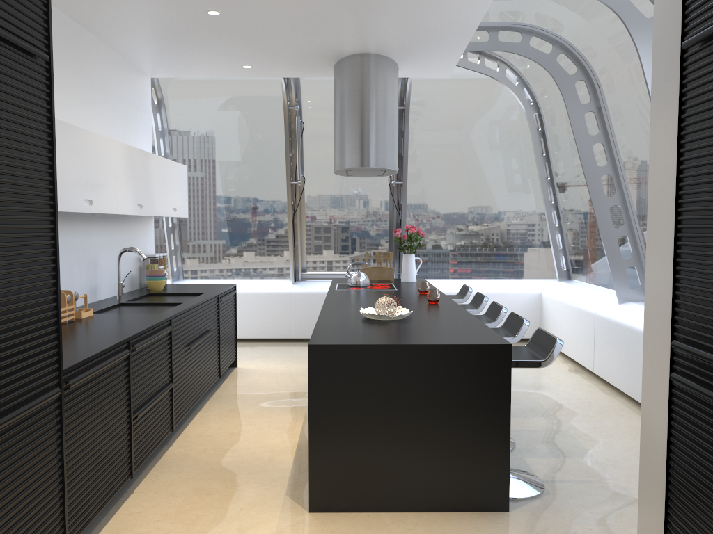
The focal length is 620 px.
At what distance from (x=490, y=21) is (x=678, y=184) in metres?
3.70

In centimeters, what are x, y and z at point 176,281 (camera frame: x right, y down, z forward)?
(-229, 18, 787)

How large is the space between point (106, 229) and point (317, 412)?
2.84m

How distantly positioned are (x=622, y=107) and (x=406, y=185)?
9.53 ft

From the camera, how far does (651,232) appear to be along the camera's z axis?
251 cm

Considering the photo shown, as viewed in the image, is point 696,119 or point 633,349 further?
point 633,349

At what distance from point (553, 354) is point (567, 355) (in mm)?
3622

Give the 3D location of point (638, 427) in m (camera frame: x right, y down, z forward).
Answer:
(2.01, 1.15, 4.41)

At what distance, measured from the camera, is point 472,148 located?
295 inches

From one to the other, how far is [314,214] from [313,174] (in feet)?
1.68

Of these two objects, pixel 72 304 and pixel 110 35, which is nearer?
pixel 72 304

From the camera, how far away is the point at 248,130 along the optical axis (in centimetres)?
740

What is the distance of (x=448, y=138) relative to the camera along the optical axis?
744 cm

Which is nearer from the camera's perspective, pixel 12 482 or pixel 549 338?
pixel 12 482

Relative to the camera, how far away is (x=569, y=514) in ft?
10.1

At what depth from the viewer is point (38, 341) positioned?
7.60 ft

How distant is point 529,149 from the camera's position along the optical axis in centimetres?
749

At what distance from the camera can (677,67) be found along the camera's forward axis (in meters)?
2.30

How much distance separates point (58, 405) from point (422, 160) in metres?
5.74

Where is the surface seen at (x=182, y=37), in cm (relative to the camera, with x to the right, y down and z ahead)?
(-135, -179, 479)

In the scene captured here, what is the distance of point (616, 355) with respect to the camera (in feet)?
17.3

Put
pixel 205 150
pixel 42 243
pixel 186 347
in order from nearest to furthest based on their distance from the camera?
1. pixel 42 243
2. pixel 186 347
3. pixel 205 150

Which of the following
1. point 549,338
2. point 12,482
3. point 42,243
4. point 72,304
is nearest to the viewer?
point 12,482
